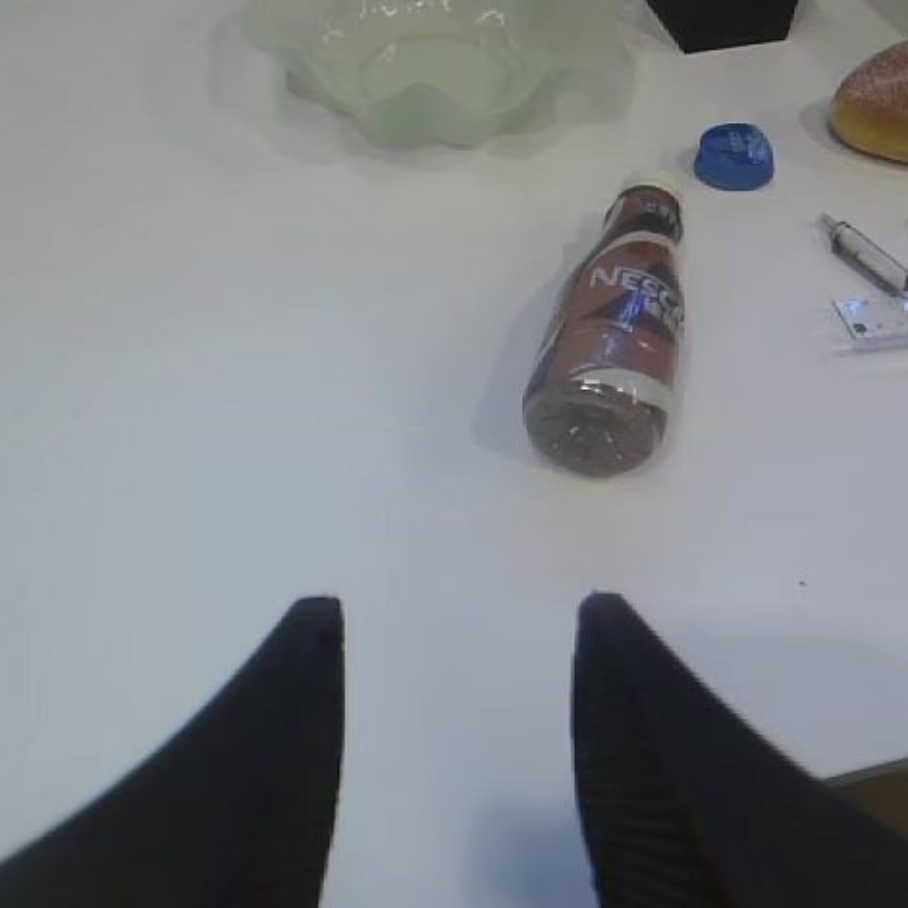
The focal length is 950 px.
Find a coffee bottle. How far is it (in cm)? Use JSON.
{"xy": [600, 392], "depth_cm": 36.2}
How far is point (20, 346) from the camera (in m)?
0.439
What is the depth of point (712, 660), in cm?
35.4
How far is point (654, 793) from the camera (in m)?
0.083
